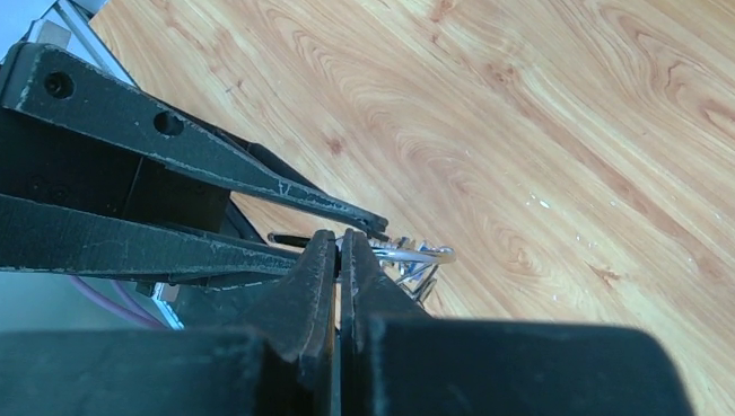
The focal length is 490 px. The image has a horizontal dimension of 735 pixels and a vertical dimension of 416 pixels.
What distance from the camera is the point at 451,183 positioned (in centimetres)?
44.7

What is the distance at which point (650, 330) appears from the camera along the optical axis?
40.3 cm

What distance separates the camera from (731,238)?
1.303 ft

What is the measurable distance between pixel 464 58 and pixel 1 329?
1.932 ft

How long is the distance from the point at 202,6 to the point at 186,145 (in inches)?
17.62

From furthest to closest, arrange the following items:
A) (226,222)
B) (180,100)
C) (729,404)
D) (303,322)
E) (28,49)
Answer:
(180,100) → (226,222) → (729,404) → (28,49) → (303,322)

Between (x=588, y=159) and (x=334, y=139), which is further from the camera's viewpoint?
(x=334, y=139)

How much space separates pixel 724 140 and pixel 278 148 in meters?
0.388

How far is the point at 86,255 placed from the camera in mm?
141

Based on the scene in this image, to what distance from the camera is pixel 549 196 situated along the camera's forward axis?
428 mm

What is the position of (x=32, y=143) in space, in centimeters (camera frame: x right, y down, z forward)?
(-10.1, -1.9, 13.8)

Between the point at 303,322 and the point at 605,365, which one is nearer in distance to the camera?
the point at 605,365

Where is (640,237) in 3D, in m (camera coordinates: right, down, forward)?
(0.223, 0.023, 0.411)

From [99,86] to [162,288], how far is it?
0.350ft

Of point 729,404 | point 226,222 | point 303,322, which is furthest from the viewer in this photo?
point 226,222

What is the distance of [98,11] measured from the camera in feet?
1.827

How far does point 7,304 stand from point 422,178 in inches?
19.43

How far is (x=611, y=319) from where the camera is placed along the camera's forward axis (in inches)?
16.10

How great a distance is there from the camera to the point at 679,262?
40.3 centimetres

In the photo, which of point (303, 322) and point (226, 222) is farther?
point (226, 222)

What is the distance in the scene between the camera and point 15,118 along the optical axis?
133mm

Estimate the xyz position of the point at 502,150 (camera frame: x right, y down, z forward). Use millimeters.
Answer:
(121, -52, 441)

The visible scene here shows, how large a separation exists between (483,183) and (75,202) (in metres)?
0.352
